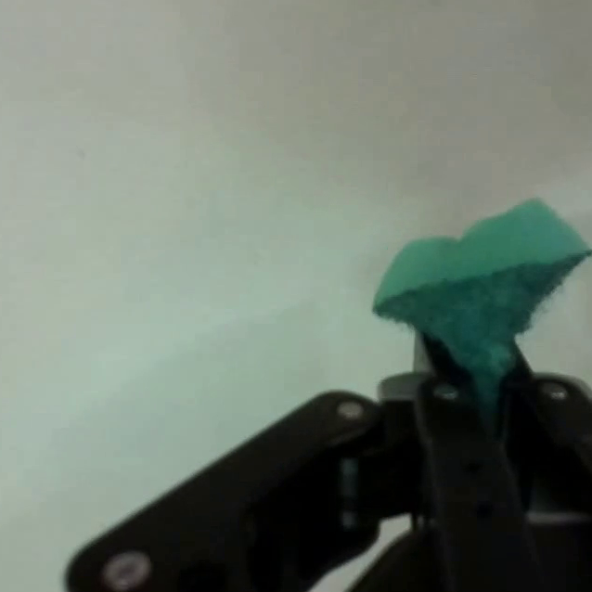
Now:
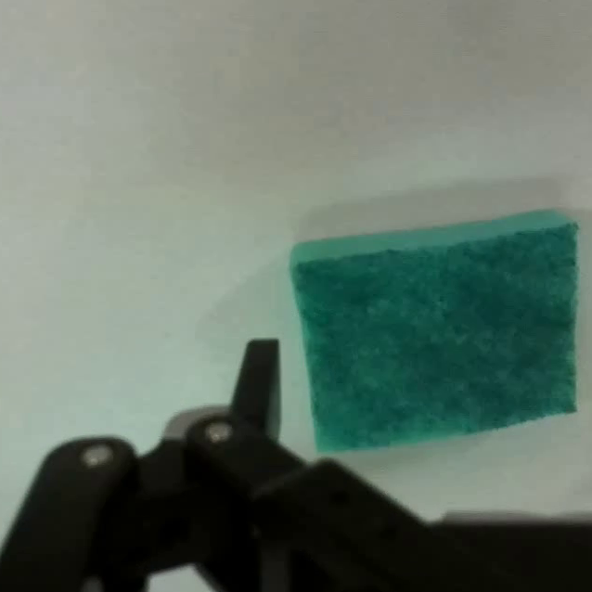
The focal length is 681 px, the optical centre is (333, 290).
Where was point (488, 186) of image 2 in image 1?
[573, 231]
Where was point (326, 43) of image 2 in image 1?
[423, 92]
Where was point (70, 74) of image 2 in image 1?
[169, 122]
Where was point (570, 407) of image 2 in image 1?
out of view
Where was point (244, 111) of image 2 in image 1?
[338, 158]
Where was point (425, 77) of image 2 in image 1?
[519, 126]
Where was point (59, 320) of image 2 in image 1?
[147, 355]
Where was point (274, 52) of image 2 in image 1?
[371, 101]
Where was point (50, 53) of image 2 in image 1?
[149, 101]
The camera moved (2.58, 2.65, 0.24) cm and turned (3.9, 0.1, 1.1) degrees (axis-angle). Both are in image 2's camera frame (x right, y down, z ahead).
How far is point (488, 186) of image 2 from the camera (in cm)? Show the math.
Match in image 1: (573, 231)
Lens distortion: small
Without the rotation = (573, 231) rotated by (-3.9, -0.1, -1.1) degrees = (570, 273)
Shift in y = 273 - 186 = 87 px
Pixels from centre = 273 - 290 = -17 px
Depth = (focal length * move down - pixels from centre * move ahead) / shift = (681 * 2.65 - (-17) * 0.24) / 87 = (1804.65 - (-4.08)) / 87 = 1808.73 / 87 = 20.8 cm
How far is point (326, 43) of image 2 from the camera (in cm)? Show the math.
Match in image 1: (423, 92)
Lens distortion: small
Without the rotation = (423, 92) rotated by (-3.9, -0.1, -1.1) degrees = (417, 140)
Shift in y = 140 - 43 = 97 px
Pixels from centre = 140 - 290 = -150 px
Depth = (focal length * move down - pixels from centre * move ahead) / shift = (681 * 2.65 - (-150) * 0.24) / 97 = (1804.65 - (-36)) / 97 = 1840.65 / 97 = 19.0 cm
